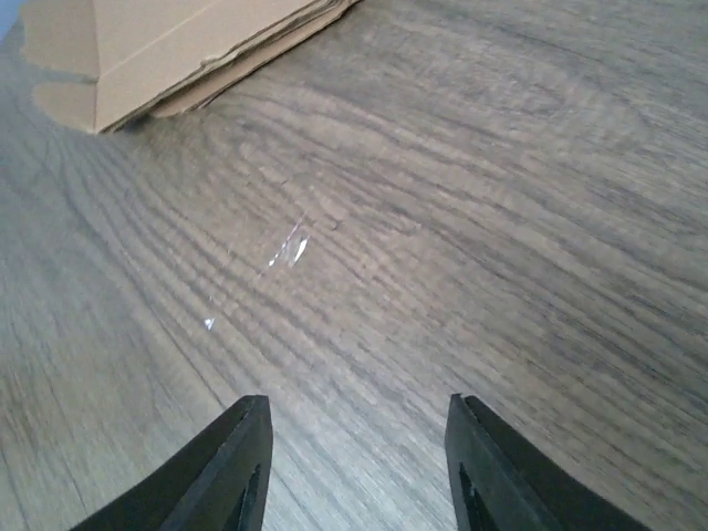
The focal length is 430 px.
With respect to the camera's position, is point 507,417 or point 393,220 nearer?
point 507,417

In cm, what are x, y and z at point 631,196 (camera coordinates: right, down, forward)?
(10.3, -2.5, 15.7)

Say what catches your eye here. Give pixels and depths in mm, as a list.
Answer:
- box [166, 44]: 284 mm

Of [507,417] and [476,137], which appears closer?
[507,417]

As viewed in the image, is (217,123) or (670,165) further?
(217,123)

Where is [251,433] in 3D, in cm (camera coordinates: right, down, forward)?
(-1.9, 3.3, 8.3)

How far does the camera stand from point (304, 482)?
17.9 centimetres

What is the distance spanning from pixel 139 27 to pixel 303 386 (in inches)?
11.02

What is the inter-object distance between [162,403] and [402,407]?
13.2 cm

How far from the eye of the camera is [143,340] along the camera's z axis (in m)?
0.245

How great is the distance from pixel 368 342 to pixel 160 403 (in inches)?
4.79

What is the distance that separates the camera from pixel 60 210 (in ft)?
1.058

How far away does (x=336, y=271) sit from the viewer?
202mm

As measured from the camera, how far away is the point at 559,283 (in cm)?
15.9

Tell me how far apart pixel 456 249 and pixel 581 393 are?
70mm

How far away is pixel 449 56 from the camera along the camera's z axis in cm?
21.0

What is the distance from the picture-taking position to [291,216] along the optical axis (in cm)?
22.3

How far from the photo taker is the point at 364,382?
7.13 inches
